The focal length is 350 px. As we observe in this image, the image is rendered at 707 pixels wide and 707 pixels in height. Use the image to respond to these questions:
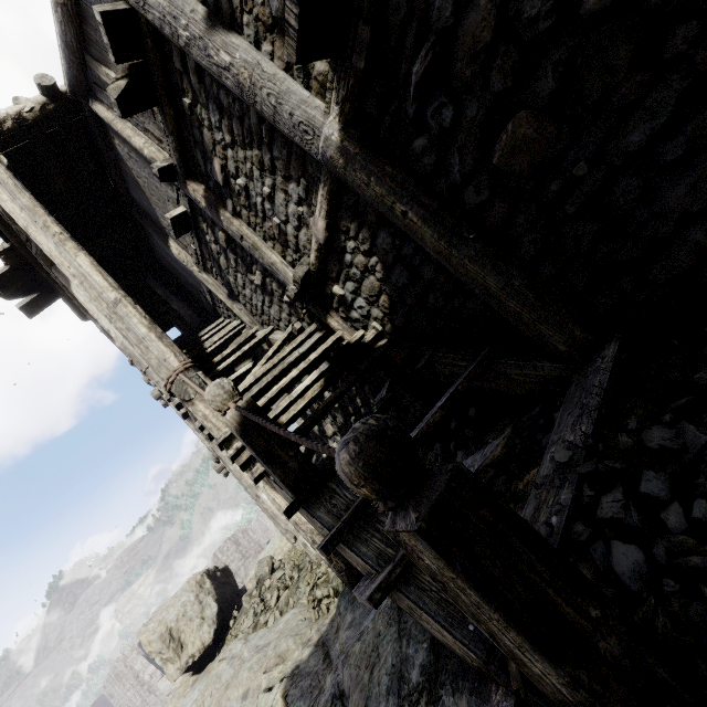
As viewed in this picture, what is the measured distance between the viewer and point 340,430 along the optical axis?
324 inches

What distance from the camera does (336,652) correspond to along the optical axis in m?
3.32

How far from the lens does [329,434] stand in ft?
28.5

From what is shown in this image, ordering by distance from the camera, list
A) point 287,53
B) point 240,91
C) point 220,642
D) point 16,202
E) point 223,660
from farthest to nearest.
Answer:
point 220,642, point 223,660, point 16,202, point 240,91, point 287,53

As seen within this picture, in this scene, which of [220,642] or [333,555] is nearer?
[333,555]

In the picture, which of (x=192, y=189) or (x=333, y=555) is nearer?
(x=333, y=555)

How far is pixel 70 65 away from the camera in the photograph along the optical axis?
18.4 ft

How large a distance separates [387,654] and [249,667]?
3.97 meters

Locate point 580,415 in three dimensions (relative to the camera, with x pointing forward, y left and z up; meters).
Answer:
(2.26, -1.45, -0.40)

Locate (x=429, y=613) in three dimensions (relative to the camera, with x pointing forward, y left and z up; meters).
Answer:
(1.77, -0.38, -1.30)

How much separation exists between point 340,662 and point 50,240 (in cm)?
610

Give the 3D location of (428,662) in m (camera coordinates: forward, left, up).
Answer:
(2.08, -0.44, -1.82)

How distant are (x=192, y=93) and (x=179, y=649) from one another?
36.8 ft

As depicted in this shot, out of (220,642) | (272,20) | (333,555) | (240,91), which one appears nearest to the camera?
(272,20)

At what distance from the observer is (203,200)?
18.1 ft

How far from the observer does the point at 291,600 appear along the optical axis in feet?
19.8

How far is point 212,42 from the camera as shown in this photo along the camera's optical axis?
3246 millimetres

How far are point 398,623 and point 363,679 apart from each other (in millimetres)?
414

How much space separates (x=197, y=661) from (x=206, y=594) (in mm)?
1436

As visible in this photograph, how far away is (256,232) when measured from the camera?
17.2 ft

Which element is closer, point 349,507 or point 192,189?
point 349,507

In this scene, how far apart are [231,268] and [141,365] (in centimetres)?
248

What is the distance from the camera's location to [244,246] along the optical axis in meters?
5.51
